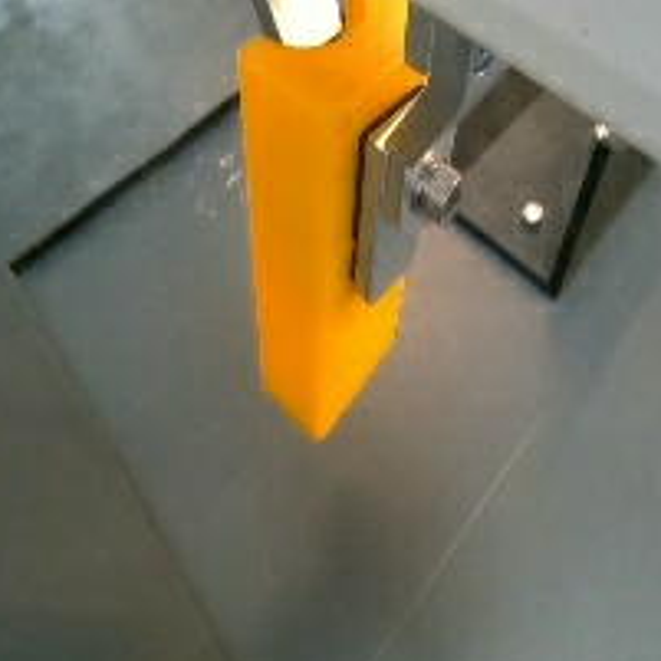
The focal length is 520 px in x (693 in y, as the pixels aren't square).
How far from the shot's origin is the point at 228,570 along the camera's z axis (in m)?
0.216

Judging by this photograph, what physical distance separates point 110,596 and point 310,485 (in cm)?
9.0

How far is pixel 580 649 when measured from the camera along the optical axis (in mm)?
199

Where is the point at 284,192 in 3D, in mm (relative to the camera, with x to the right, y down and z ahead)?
(-11, -25, 126)

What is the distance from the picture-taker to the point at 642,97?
62 mm

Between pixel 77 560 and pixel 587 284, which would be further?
pixel 587 284

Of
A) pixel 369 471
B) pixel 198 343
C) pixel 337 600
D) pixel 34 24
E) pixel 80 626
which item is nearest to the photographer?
pixel 80 626

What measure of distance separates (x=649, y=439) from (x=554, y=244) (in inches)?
3.53

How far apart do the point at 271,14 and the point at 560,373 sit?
200 millimetres

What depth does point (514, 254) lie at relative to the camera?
0.930 feet

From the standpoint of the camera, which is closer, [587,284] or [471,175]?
[587,284]

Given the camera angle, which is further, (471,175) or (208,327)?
(471,175)

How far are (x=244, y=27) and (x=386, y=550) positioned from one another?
279mm

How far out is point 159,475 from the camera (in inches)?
9.32

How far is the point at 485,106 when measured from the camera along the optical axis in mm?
320

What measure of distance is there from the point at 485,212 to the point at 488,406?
94 mm

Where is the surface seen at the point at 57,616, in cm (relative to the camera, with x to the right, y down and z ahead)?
(-8.8, 7.0, 16.2)

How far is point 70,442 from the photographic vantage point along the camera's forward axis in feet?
0.724

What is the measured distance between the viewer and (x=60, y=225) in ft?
0.994

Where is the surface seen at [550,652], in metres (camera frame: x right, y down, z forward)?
(0.085, 0.094, 0.198)

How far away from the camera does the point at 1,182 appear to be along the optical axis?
0.944 ft

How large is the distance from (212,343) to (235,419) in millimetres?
38

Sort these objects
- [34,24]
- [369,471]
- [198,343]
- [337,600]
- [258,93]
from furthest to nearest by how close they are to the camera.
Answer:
1. [34,24]
2. [198,343]
3. [369,471]
4. [337,600]
5. [258,93]
